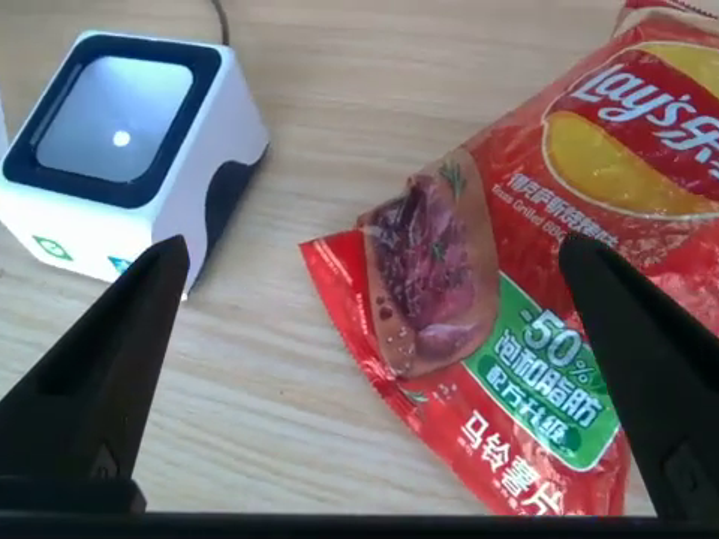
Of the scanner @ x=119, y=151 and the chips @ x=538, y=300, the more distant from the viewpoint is the scanner.
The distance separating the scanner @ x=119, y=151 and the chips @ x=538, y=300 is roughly 19 centimeters.
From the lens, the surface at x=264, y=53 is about 33 centimeters away.
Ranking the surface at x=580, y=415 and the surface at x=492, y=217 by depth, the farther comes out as the surface at x=492, y=217.
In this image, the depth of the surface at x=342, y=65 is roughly 32 centimeters.
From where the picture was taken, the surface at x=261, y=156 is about 28 centimeters away.
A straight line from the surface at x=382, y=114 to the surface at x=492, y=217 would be 14 centimeters long.
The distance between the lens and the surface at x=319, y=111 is 30 centimeters.
